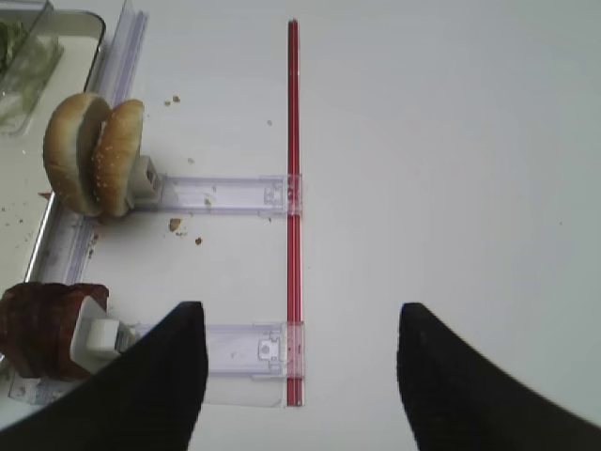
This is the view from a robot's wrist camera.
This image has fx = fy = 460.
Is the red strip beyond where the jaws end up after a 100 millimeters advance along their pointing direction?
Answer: Yes
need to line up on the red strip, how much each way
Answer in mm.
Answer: 4 millimeters left and 148 millimeters down
